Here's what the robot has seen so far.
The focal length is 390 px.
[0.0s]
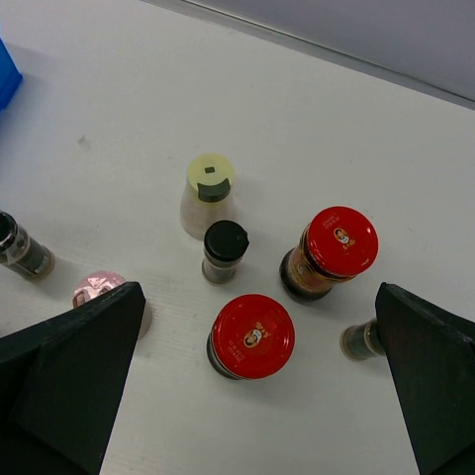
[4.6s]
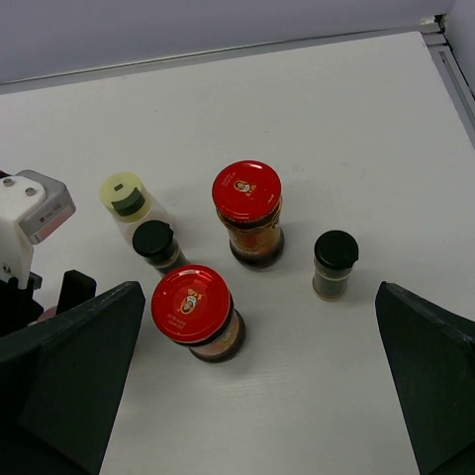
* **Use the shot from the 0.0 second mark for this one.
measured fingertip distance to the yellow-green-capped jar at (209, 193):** 23 centimetres.
